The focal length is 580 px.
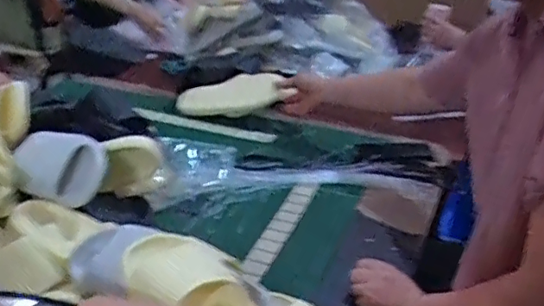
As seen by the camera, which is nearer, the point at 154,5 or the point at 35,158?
the point at 35,158

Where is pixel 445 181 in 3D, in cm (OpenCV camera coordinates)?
(36.2, 5.9, 119.7)

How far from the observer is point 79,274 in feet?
2.374

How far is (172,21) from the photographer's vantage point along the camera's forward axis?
2.162 m

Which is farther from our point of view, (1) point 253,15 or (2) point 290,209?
(1) point 253,15

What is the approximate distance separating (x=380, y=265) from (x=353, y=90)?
560 millimetres

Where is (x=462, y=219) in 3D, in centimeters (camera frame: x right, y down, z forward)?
(39.1, 13.6, 117.9)

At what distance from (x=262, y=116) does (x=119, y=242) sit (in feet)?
2.561

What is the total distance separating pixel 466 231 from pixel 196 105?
2.469ft

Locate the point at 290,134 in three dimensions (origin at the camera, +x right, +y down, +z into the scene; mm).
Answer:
(46, -45, 1429)

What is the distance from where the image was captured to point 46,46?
2.353 metres

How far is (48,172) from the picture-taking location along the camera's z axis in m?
0.897

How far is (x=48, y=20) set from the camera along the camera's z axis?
89.02 inches

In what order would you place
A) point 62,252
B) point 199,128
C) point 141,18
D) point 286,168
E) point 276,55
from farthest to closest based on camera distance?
point 141,18 → point 276,55 → point 199,128 → point 286,168 → point 62,252

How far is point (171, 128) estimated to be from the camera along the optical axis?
56.08 inches

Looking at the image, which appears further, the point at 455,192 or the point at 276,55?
the point at 276,55

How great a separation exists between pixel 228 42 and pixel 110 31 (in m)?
0.465

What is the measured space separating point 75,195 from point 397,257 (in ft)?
1.806

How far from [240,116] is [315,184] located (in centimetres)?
42.5

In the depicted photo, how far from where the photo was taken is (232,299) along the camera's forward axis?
0.633 meters

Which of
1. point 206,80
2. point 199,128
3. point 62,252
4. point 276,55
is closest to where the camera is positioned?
point 62,252

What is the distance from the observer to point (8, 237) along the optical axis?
83.5cm

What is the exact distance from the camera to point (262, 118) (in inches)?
58.09
